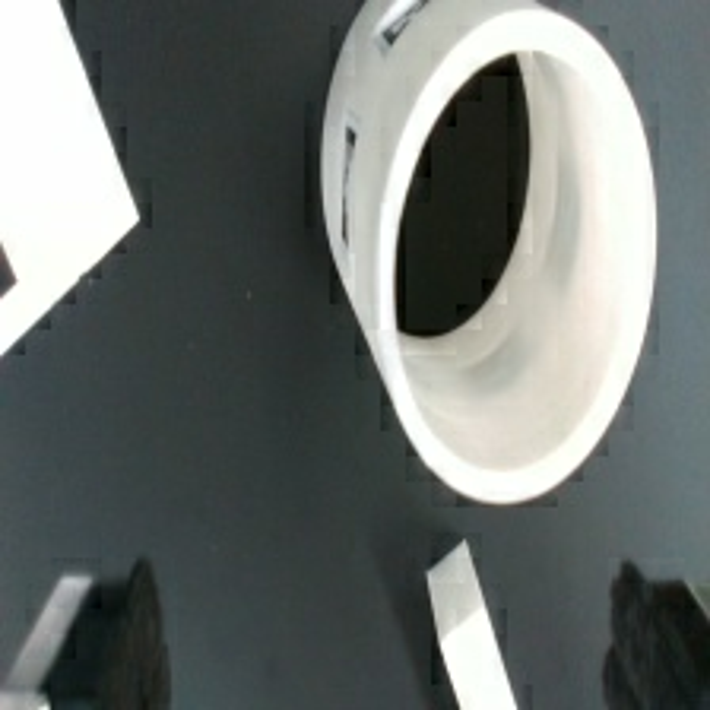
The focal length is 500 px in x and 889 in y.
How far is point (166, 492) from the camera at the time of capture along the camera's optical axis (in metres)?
0.225

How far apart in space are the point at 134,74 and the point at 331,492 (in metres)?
0.126

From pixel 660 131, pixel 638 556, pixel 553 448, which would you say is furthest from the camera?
pixel 638 556

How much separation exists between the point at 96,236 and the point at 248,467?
0.269ft

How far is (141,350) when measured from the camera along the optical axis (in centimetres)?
21.3

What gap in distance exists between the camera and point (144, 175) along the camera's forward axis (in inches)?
7.89

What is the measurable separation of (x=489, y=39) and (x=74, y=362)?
0.188 metres

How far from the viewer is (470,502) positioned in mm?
233

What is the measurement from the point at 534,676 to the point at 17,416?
24.8 cm

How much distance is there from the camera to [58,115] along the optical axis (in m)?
0.194

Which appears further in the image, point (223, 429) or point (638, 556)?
point (638, 556)

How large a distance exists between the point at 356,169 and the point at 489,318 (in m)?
0.092

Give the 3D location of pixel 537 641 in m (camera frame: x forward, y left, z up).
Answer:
(0.248, -0.087, -0.081)

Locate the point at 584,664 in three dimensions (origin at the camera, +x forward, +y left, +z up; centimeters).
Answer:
(25.1, -11.2, -8.8)

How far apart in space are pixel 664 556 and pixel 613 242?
0.524 feet

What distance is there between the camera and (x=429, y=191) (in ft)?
0.677

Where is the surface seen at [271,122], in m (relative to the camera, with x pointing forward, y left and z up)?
(0.199, 0.035, 0.051)

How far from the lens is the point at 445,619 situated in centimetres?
21.6

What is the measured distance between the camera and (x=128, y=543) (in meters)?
0.228

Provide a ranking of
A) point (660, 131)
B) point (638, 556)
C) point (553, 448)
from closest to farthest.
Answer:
point (553, 448) → point (660, 131) → point (638, 556)

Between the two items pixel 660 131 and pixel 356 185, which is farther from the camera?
pixel 660 131

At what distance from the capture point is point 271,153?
0.201m
